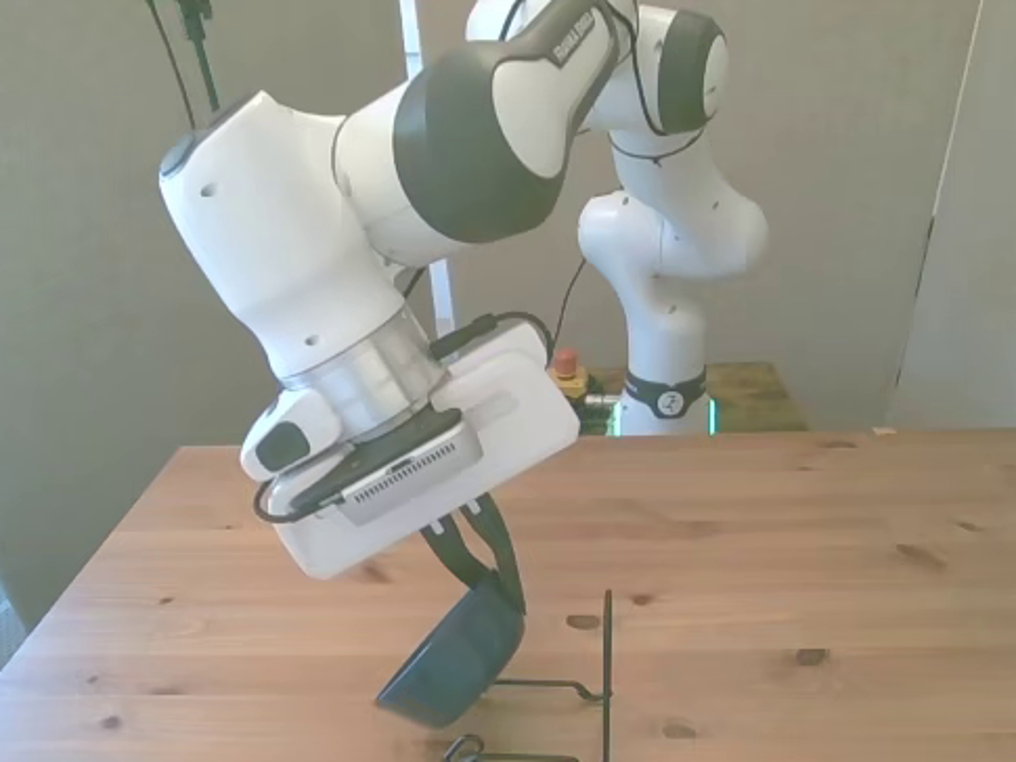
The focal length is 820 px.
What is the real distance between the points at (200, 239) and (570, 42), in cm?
25.3
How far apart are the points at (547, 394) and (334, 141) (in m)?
0.191
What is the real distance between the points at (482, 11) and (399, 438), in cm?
33.3
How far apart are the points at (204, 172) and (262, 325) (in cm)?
8.0
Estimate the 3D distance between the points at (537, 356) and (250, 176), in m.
0.187
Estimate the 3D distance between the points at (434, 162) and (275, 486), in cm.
20.7
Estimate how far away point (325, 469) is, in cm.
49.0
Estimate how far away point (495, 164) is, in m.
0.419
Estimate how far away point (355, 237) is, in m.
0.446
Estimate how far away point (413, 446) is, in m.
0.504
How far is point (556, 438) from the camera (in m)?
0.515
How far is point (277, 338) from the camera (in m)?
0.447
